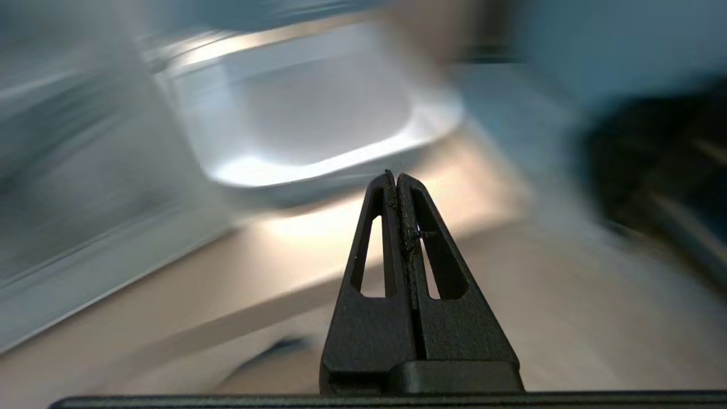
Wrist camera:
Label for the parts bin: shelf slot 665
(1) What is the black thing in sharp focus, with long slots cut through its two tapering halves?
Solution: A robot gripper's fingers
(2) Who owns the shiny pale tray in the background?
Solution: I can't tell who owns it from the photo.
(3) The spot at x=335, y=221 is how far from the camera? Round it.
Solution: Roughly 0.53 m from the viewpoint.
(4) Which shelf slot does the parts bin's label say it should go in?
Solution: It should go in shelf slot 665.
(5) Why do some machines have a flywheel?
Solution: A flywheel stores rotational energy, which helps keep the machine's speed steady.
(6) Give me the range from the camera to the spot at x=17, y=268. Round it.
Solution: Roughly 0.37 m from the viewpoint.
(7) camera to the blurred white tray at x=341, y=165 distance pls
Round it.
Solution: Estimated at 0.52 m.
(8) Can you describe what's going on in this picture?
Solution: A black two-fingered gripper points into a very blurry scene with a shiny pale tray on a beige surface and a dark shape off to the right.
